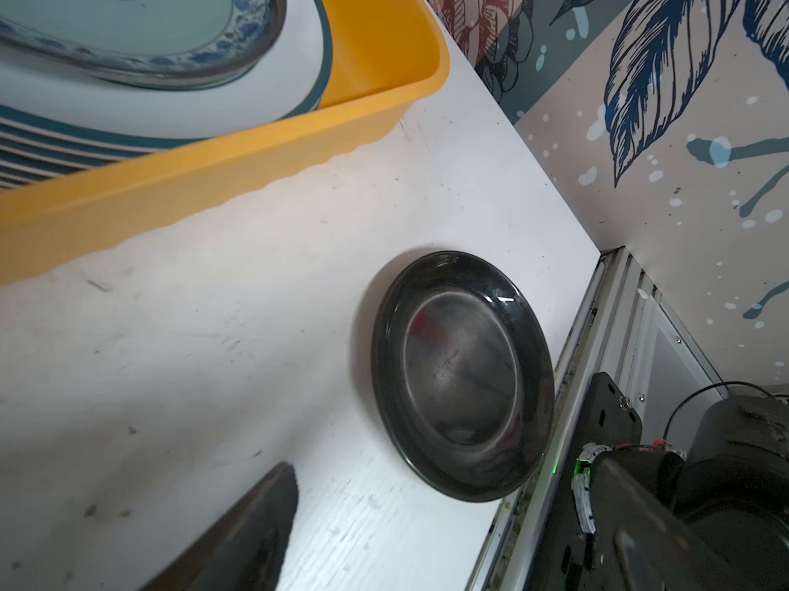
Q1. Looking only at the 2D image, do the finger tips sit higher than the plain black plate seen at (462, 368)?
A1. no

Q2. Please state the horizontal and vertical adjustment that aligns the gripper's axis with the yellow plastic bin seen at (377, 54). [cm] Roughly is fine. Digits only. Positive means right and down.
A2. (-5, -12)

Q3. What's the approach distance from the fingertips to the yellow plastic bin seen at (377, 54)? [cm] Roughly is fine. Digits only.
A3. 23

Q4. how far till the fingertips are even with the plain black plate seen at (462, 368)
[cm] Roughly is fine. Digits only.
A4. 12

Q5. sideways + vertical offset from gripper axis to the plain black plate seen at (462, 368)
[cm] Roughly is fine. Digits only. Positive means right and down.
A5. (1, 6)

